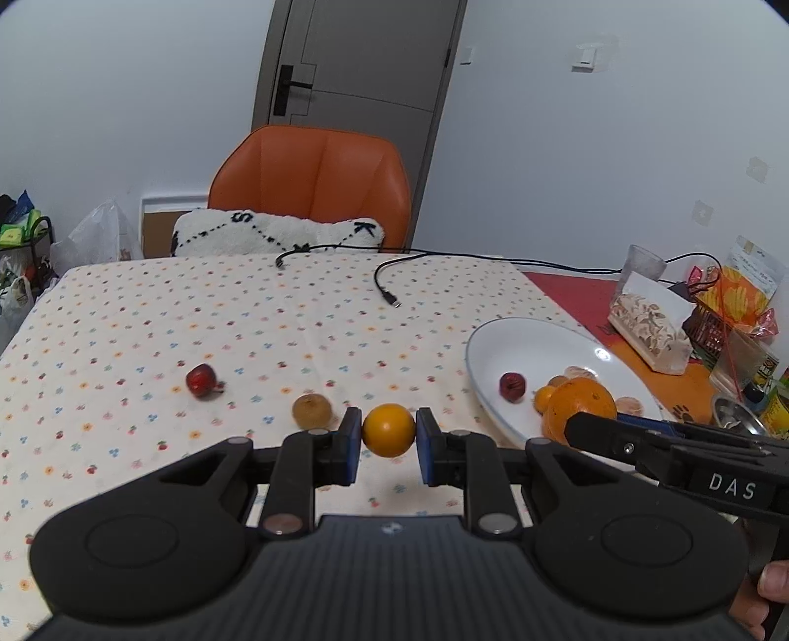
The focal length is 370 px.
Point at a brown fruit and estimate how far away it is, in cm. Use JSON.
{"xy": [310, 411], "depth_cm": 24.1}
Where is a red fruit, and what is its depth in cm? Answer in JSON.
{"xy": [201, 379], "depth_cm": 24.2}
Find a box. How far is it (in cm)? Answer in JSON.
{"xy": [650, 326], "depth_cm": 44.3}
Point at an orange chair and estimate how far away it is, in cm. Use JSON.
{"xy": [316, 177], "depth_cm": 84.0}
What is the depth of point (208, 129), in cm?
127.4
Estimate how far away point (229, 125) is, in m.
1.30
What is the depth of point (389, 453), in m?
0.14
